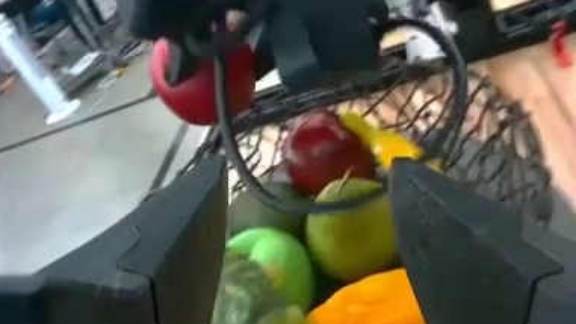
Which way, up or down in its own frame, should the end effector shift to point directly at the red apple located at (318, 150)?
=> down
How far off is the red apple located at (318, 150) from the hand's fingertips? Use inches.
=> 13
